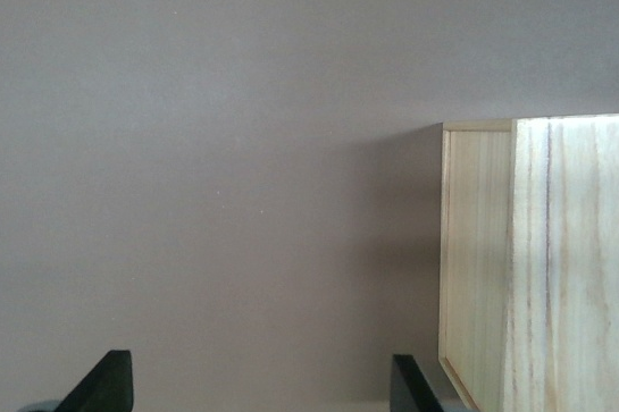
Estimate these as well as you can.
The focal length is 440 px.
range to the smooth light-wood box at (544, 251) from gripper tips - 337 mm.
